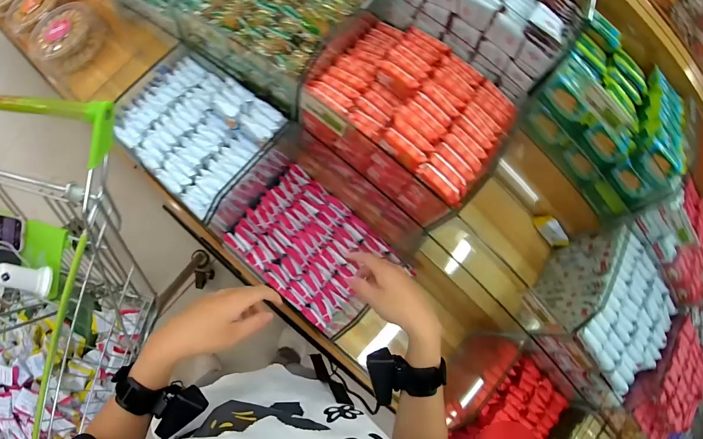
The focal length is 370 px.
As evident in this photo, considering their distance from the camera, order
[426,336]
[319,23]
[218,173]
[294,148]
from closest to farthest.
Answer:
[426,336]
[319,23]
[218,173]
[294,148]

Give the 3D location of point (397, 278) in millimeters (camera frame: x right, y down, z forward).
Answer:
(54, 67, 423)

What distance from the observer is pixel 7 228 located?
1.644ft

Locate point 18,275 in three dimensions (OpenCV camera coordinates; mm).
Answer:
(-569, 109, 449)

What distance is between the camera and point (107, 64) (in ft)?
2.67

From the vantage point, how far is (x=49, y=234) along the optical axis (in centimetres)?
53.4

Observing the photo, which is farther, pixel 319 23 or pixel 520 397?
pixel 520 397

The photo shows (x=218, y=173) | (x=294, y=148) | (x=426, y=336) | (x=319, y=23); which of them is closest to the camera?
(x=426, y=336)

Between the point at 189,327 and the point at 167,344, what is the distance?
1.14 inches

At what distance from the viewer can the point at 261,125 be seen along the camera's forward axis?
0.61 meters

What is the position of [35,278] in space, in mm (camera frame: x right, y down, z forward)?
(-556, 117, 482)

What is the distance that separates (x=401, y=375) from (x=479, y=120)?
0.38m

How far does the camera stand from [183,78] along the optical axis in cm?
64.9

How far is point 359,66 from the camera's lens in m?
0.57

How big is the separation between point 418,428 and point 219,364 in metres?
1.03

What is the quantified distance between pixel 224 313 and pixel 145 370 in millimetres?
101

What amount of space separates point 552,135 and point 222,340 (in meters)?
0.60

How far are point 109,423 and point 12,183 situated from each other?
0.46m

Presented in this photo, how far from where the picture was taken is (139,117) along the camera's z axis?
61.2 cm

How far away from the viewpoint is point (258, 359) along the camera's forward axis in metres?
1.24

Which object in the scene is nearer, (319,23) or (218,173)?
(319,23)

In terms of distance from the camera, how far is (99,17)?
0.76 m
